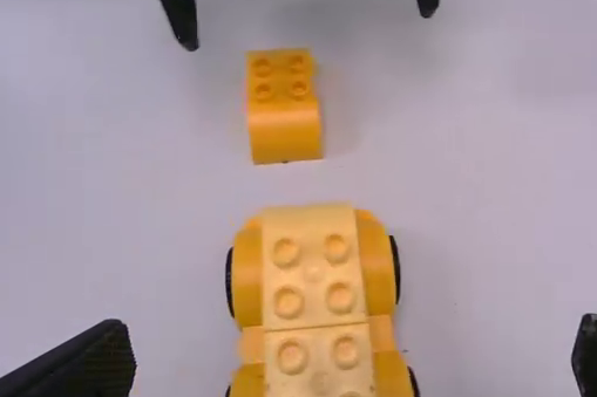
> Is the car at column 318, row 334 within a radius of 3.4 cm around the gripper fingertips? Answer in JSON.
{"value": false}
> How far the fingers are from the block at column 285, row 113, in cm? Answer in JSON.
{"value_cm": 12.7}
